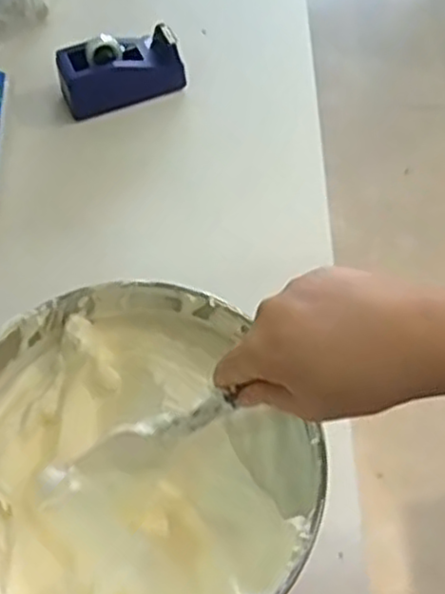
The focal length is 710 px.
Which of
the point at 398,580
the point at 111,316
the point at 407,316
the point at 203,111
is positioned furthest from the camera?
the point at 398,580

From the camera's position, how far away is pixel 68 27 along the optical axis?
38.71 inches

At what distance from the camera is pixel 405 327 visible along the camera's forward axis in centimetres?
34.5

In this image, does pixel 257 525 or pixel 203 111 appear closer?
pixel 257 525

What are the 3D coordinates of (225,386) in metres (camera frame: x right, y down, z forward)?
(0.002, 0.054, 0.440)

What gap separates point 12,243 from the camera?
79.9 cm

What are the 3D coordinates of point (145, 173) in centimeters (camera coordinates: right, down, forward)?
(-9.5, -15.3, 87.5)

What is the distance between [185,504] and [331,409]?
18.8cm

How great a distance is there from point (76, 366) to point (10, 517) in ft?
0.374

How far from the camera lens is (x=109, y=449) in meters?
0.477

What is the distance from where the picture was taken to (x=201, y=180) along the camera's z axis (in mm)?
886

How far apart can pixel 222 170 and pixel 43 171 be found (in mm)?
220

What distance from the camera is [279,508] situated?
1.579 ft

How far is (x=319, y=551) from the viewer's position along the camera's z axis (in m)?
0.631

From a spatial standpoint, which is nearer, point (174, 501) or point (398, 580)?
point (174, 501)

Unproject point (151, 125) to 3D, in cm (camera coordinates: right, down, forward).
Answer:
(-9.0, -21.7, 89.4)

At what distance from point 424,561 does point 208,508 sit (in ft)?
3.331

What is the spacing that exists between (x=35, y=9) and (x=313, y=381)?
783 millimetres

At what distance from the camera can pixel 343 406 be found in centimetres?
37.4

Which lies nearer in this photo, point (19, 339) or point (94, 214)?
point (19, 339)

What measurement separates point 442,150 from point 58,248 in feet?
4.440

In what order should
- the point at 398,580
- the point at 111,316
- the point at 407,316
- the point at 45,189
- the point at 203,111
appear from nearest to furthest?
the point at 407,316
the point at 111,316
the point at 45,189
the point at 203,111
the point at 398,580

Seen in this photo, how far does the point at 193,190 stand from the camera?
2.879 ft
